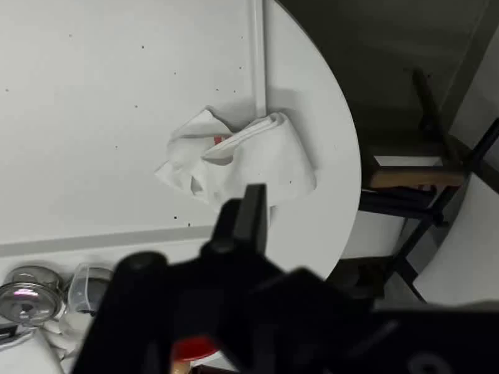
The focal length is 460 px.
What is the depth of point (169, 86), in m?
0.591
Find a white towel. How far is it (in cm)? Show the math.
Location: (221, 161)
Edge pixels: (167, 156), (309, 162)
Size in the image = √((309 - 167)² + (162 - 156)²) = 142 px
True size ≈ 19.3 cm
Depth = focal length · true size / size in the image = 460 · 19.3 / 142 = 62.5 cm
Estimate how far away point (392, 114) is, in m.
1.584
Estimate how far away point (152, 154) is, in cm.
64.7
